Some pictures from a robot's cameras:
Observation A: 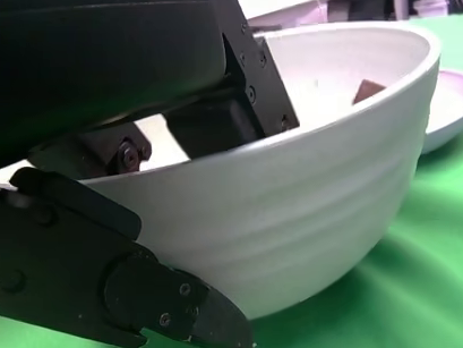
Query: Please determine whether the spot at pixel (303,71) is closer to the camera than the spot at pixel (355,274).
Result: no
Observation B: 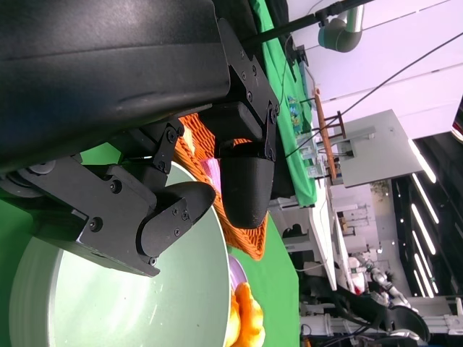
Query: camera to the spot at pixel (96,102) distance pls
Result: 58 millimeters
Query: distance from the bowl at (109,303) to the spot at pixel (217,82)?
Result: 262 millimeters
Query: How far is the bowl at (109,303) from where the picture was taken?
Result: 266 millimeters
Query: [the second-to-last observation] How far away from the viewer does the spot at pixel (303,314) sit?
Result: 185 millimeters
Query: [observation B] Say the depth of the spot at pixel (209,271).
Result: 307 millimeters
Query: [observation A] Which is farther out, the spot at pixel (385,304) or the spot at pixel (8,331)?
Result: the spot at pixel (8,331)
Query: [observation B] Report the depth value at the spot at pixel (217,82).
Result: 85 millimeters
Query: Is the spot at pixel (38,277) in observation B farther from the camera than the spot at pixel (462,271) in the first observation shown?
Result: no
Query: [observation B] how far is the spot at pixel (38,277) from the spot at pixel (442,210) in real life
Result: 6014 millimeters
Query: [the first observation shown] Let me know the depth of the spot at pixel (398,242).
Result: 213 millimeters
